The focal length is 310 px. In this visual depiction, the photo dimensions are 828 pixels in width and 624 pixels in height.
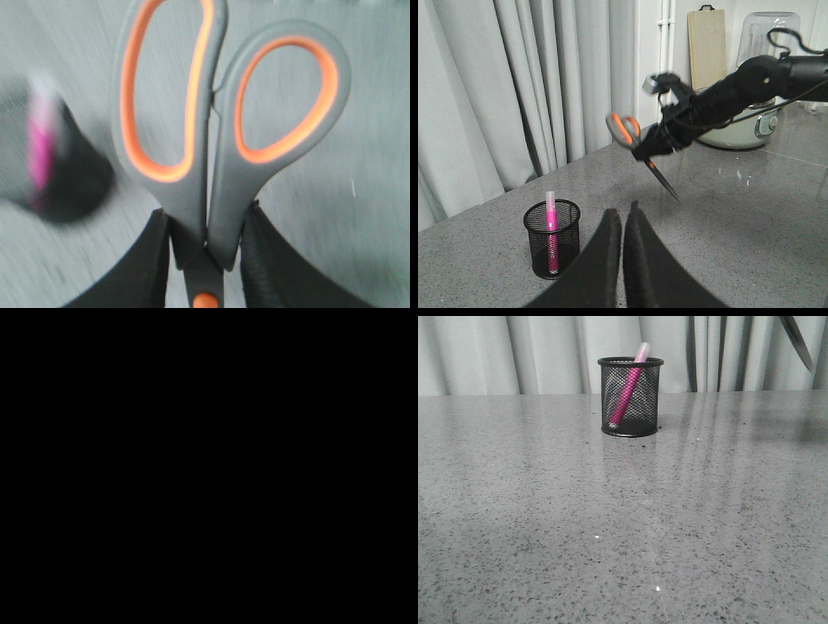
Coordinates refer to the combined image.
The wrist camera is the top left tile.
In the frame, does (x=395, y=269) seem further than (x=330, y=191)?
No

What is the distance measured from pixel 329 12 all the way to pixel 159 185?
1.306ft

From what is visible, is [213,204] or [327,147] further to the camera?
[327,147]

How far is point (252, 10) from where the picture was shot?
1.404 feet

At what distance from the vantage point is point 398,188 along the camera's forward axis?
0.294 metres

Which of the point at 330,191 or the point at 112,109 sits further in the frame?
the point at 330,191

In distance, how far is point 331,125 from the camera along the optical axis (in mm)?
118

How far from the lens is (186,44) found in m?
0.409

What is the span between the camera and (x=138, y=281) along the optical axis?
0.071 metres

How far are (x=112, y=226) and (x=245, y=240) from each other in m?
0.232

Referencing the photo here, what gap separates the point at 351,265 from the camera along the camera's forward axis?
266 mm

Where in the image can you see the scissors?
[211,128]

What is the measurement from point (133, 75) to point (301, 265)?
7.9 cm

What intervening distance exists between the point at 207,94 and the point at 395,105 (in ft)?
1.001

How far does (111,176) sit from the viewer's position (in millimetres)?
327

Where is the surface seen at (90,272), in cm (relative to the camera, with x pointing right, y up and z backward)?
(-10.5, -11.2, -28.3)

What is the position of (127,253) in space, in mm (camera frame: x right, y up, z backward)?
(-21, -28, -84)

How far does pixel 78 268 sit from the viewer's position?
0.285 m
